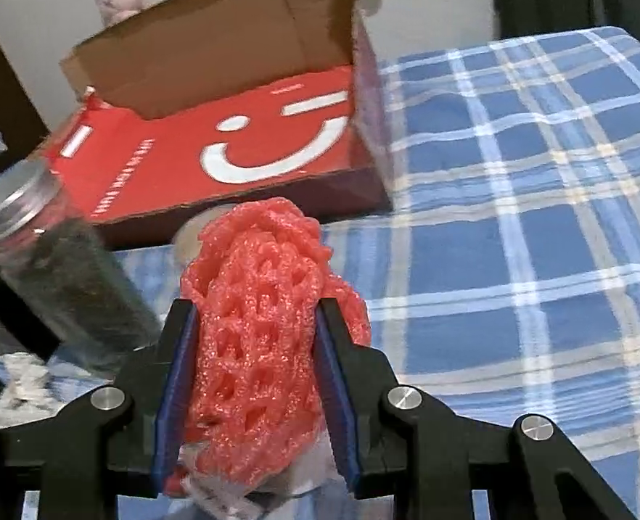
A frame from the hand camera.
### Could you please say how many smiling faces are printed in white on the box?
There is one smiling face printed on the box.

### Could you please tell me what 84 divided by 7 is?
It is 12.

### Give the 3D distance separating the open cardboard box @ (256,157) and the metal lid @ (15,203). Answer in cm.
23.4

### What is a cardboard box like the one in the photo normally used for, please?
It is normally used for packing, storing or shipping things.

### which one closer to camera, the spot at (3,95) or the open cardboard box @ (256,157)?
open cardboard box @ (256,157)

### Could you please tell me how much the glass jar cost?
Sorry, the photo can't show that.

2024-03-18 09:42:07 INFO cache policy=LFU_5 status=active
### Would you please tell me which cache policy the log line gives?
The log line gives the cache policy as LFU_5.

